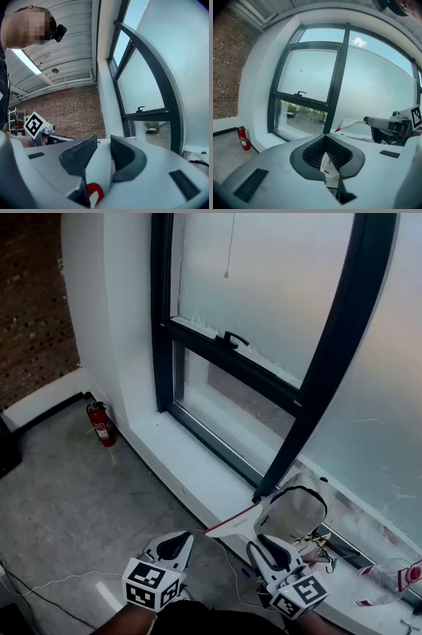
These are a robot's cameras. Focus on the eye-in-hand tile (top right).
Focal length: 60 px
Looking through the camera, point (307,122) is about 86 cm away.
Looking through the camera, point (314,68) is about 76 cm away.
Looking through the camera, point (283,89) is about 90 cm away.
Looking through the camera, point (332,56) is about 69 cm away.
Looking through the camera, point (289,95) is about 80 cm away.
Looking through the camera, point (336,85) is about 60 cm away.
